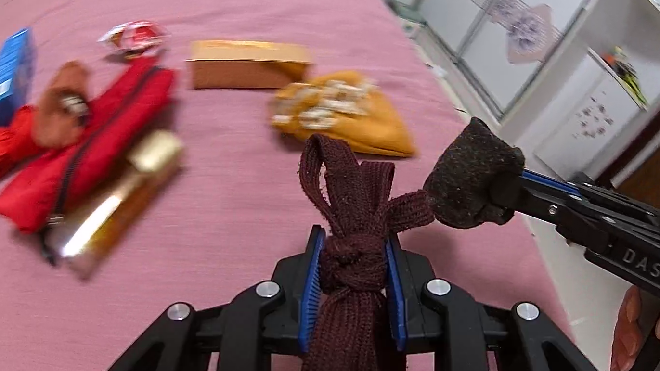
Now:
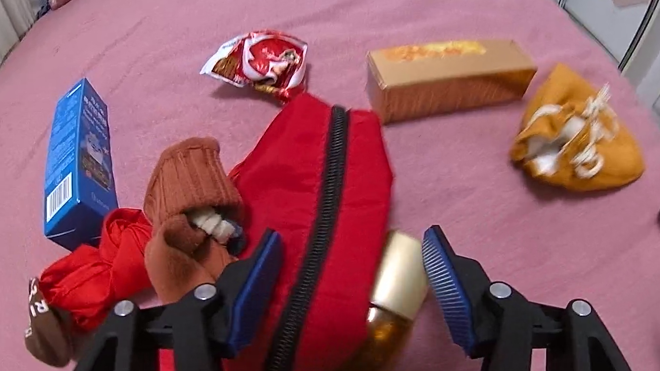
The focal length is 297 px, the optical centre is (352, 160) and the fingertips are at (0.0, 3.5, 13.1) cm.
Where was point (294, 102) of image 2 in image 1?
[140, 62]
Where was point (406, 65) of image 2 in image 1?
[213, 50]
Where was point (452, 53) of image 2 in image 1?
[251, 47]
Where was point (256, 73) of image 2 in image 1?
[130, 46]
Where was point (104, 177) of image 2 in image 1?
[26, 94]
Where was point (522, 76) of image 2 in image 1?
[300, 67]
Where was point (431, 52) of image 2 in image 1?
[236, 45]
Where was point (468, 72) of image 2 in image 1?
[255, 60]
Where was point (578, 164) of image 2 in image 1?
[306, 118]
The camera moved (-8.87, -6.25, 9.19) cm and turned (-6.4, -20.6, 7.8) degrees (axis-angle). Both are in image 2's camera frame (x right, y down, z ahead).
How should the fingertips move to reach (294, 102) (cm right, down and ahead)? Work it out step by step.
Same point in image 1: (140, 62)
Lens distortion: too large to triangulate
Estimated depth ≈ 15.3 cm
Right of the camera ≈ -3.1 cm
Down from the camera ≈ -3.1 cm
Offset = (right, down, depth) − fingertips = (-3.1, -3.1, 15.3) − (0.0, 3.5, 13.1) = (-3.1, -6.6, 2.2) cm
If I closed now, would that point be between the fingertips? no
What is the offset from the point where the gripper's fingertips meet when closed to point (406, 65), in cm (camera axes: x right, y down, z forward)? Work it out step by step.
Same point in image 1: (213, 50)
Lens distortion: too large to triangulate
Estimated depth ≈ 17.8 cm
Right of the camera ≈ 3.4 cm
Down from the camera ≈ -6.0 cm
Offset = (right, down, depth) − fingertips = (3.4, -6.0, 17.8) − (0.0, 3.5, 13.1) = (3.4, -9.5, 4.7) cm
If I closed now, would that point be between the fingertips? no
